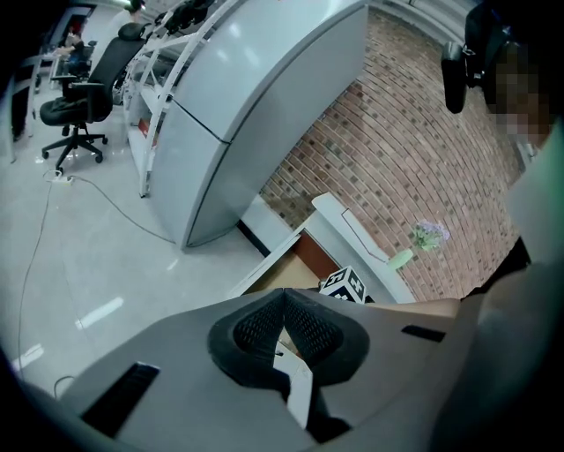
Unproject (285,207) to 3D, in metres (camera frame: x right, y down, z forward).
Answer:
(0.024, -0.136, 1.058)

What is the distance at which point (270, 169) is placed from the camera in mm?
866

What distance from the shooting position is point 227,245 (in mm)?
1010

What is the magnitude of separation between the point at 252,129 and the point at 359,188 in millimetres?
748

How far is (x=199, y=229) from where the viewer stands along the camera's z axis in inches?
29.57

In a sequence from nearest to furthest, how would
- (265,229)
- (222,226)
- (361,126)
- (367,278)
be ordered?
1. (367,278)
2. (361,126)
3. (222,226)
4. (265,229)

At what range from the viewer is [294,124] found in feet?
2.01

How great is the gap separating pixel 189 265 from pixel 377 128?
1.50m

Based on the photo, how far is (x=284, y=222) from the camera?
1.10 m

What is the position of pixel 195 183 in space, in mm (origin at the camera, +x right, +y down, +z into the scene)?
(-367, -174, 485)

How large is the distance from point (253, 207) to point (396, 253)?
1210 millimetres

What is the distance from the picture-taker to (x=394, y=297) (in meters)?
0.30

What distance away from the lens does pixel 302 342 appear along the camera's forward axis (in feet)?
0.24

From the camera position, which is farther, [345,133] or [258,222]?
[258,222]

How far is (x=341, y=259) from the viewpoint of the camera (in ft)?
1.30

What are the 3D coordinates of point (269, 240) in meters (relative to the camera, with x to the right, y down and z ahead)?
(-0.121, 0.139, 1.158)

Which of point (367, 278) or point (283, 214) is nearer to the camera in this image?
point (367, 278)

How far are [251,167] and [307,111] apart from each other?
17.29 inches

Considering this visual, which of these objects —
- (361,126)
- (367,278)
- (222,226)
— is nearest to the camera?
(367,278)

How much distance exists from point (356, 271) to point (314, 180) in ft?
2.33

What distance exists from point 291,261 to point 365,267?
0.27 metres

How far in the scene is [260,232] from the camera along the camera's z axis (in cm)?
116.7
